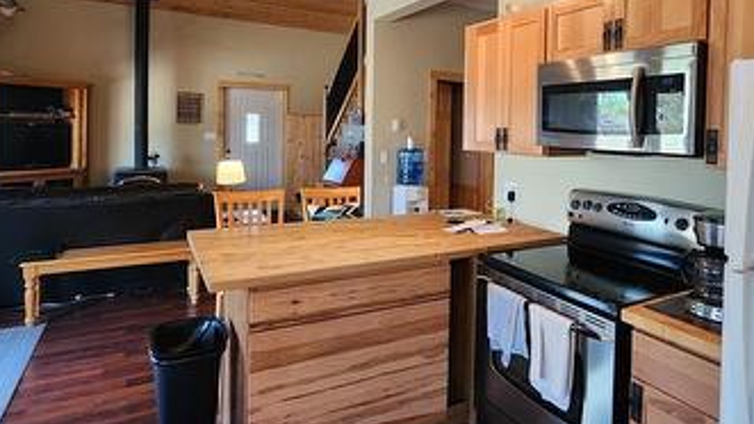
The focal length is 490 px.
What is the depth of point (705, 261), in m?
1.537
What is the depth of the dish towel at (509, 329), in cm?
202.9
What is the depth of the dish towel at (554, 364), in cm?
178.8
